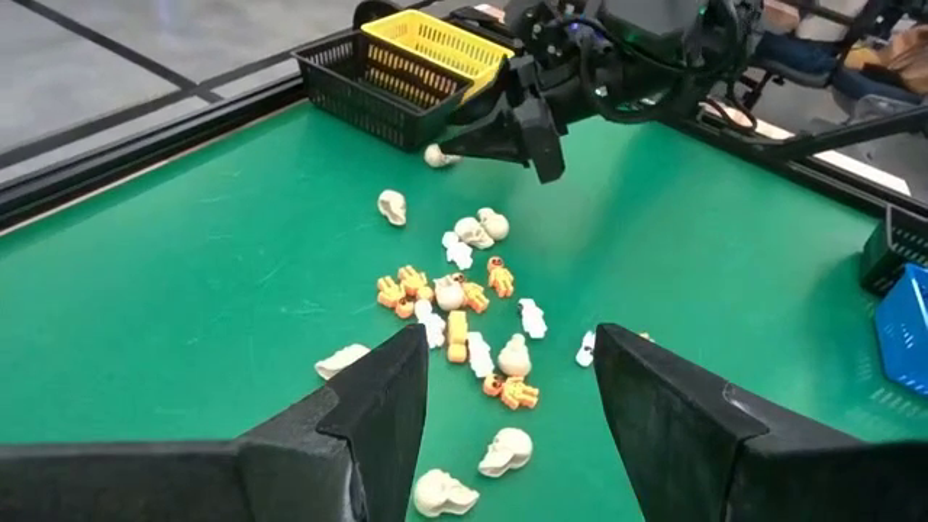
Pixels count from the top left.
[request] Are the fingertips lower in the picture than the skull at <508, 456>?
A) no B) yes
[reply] A)
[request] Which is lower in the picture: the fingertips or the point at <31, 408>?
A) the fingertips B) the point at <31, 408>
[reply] B)
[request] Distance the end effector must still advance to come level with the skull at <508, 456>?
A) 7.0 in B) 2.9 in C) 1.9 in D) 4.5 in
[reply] D)
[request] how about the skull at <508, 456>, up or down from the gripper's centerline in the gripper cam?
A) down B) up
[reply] A)
